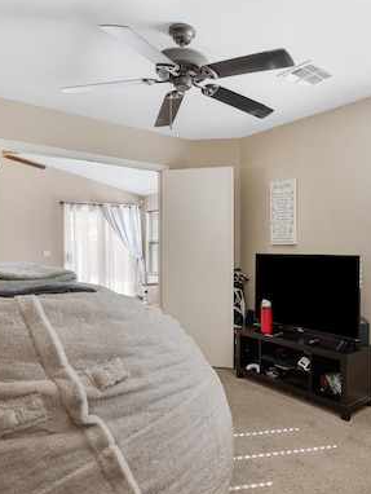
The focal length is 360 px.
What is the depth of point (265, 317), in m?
3.363
